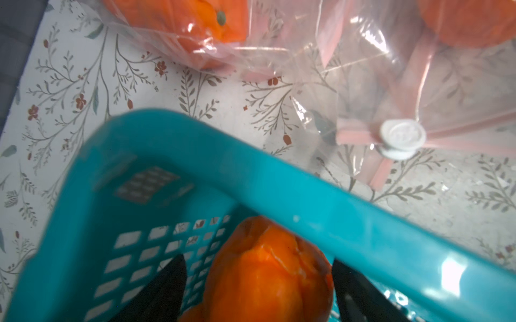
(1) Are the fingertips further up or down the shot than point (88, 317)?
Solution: up
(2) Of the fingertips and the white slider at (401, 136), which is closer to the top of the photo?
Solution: the white slider at (401, 136)
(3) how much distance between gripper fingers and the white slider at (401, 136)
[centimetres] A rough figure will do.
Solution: 9
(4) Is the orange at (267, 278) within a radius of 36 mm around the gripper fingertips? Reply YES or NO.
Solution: YES
